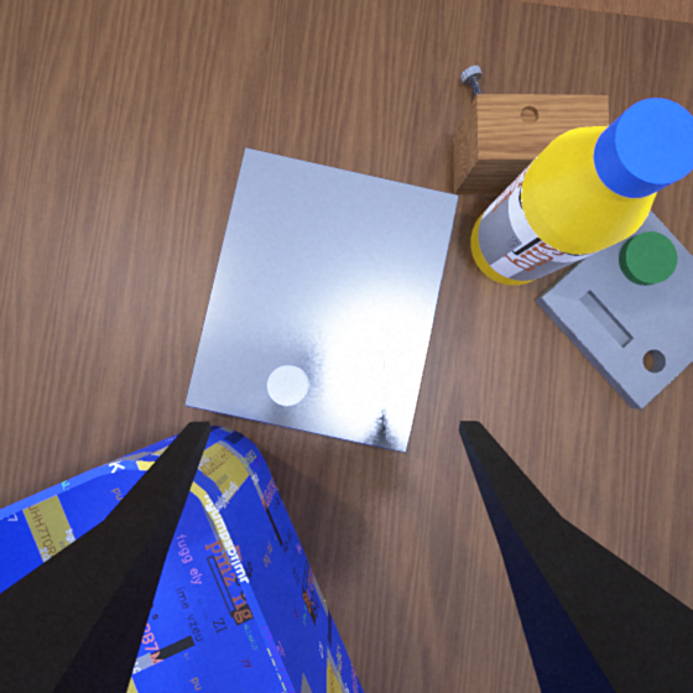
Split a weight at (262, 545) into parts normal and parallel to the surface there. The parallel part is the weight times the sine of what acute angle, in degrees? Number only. 90
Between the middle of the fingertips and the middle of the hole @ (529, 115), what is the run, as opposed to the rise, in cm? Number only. 18
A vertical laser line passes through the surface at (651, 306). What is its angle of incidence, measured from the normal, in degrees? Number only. 0
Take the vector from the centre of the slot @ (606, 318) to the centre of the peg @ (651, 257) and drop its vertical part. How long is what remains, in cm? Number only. 4
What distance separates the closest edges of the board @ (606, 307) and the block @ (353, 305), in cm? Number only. 6
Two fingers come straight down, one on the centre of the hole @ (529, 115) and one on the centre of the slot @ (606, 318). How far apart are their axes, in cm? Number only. 12
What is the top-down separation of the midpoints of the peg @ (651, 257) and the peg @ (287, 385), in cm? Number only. 22
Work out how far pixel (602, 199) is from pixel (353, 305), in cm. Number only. 13
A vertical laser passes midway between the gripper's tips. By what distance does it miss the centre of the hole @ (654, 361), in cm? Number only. 19
